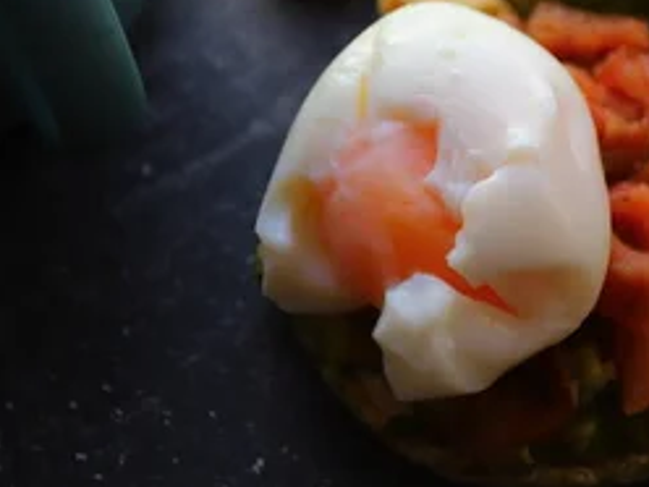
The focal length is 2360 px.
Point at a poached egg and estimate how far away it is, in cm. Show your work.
Position in the image: (440, 197)
Edge pixels: (425, 3), (456, 391)
Span in pixels = √((456 - 425)² + (391 - 3)²) = 389 px
Physical span ≈ 6.2 cm
Distance from the camera = focal length · physical span / span in pixels = 2360 · 6.2 / 389 = 37.6 cm
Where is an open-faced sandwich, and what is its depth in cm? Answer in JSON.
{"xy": [535, 244], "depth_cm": 37.0}
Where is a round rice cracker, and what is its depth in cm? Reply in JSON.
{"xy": [624, 464], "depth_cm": 39.2}
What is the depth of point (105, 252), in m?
0.422
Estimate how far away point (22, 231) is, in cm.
42.4
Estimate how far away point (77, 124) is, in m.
0.383
